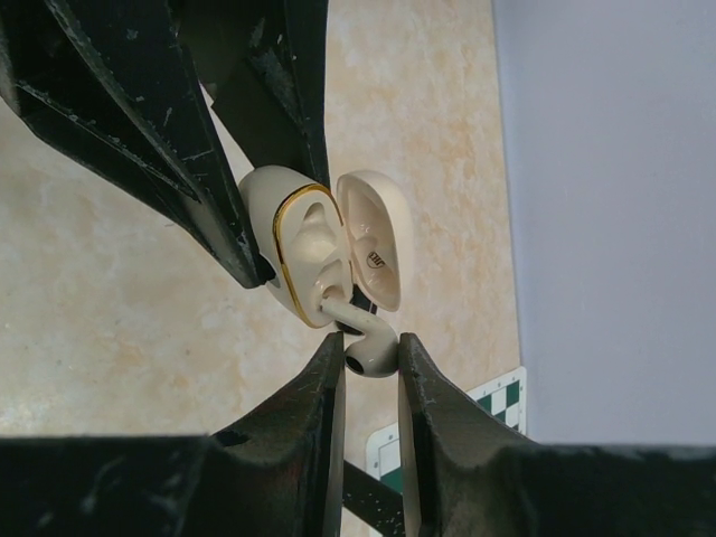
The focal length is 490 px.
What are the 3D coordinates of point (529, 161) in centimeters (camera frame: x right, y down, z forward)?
(24.6, -15.2, 67.7)

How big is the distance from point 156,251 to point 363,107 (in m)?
0.254

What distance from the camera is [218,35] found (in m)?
0.135

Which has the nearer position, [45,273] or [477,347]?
[45,273]

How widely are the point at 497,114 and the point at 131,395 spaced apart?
21.80 inches

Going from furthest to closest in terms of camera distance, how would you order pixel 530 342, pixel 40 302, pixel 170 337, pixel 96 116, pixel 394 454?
pixel 530 342, pixel 394 454, pixel 170 337, pixel 40 302, pixel 96 116

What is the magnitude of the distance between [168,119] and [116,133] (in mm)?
30

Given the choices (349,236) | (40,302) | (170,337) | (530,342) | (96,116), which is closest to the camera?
(96,116)

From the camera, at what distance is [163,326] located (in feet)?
1.310

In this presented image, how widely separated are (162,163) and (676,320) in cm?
64.8

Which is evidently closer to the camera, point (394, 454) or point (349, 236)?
point (349, 236)

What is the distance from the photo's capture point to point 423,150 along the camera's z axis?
1.873 feet

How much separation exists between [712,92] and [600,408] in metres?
0.447

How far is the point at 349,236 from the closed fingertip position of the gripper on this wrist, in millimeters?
33

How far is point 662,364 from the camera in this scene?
2.000ft

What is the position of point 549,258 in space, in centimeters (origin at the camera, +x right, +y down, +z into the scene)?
(28.3, -1.4, 69.5)

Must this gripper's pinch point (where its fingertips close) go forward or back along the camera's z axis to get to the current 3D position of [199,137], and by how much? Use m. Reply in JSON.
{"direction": "back", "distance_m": 0.035}

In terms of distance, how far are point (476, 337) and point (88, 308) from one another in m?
0.477

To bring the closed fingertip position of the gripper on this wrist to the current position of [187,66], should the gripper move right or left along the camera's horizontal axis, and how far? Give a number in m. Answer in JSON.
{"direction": "left", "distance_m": 0.040}

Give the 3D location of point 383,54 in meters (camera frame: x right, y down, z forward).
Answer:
(0.028, -0.230, 0.518)

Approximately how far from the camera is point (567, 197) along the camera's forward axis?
2.130 ft

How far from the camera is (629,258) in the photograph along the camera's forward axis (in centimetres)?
60.8

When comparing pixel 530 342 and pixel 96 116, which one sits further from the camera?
pixel 530 342

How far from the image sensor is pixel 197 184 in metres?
0.119

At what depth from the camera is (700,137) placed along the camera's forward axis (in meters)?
0.515

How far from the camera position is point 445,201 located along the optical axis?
604mm

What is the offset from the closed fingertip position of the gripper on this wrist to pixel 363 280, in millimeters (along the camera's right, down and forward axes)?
(-3, -18, 14)
